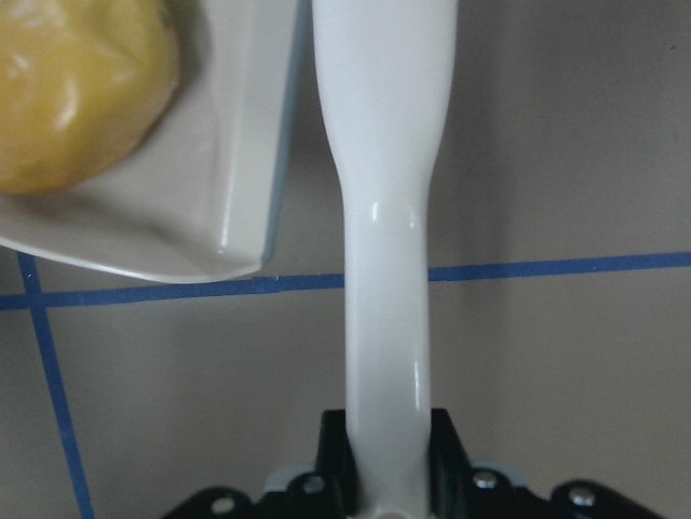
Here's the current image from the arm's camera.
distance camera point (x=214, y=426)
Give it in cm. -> 35 centimetres.
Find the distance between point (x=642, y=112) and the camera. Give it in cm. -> Estimated at 30 centimetres.
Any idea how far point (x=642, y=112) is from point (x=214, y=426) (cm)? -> About 34 centimetres.
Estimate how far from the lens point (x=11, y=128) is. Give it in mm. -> Approximately 219 millimetres.
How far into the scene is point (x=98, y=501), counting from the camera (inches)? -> It's roughly 14 inches from the lens.
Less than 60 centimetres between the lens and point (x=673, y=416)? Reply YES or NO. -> YES
